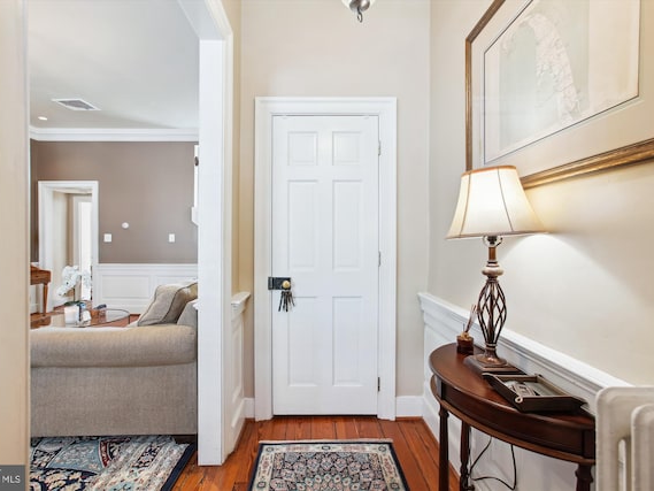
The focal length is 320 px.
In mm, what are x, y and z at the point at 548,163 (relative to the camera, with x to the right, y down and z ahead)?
(726, -268, 1072)

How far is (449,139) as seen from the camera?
1.82 m

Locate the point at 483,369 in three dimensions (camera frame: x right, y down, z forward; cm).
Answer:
(52, 41, 107)

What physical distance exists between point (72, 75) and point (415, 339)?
13.3 ft

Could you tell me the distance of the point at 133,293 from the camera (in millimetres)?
4704

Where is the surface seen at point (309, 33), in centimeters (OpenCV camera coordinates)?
(-12, -139, 208)

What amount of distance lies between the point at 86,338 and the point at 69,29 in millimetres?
2425

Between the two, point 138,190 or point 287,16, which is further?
point 138,190

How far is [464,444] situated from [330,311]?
3.35ft

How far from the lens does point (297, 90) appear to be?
2.07 metres

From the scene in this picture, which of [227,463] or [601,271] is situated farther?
[227,463]

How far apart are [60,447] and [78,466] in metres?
0.24

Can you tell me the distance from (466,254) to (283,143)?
1301 millimetres

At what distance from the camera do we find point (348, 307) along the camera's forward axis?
6.97 feet

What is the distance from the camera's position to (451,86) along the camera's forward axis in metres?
1.82

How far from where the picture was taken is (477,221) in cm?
105

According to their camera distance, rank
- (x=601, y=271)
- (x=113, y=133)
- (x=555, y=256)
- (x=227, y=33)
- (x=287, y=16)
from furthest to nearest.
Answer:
1. (x=113, y=133)
2. (x=287, y=16)
3. (x=227, y=33)
4. (x=555, y=256)
5. (x=601, y=271)

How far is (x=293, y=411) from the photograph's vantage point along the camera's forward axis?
2.10 m

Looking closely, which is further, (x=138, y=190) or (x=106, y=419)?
(x=138, y=190)

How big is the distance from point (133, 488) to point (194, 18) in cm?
226

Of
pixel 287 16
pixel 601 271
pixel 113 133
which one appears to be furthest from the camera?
pixel 113 133

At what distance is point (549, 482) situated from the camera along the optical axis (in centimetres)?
104

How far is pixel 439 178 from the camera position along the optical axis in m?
1.97
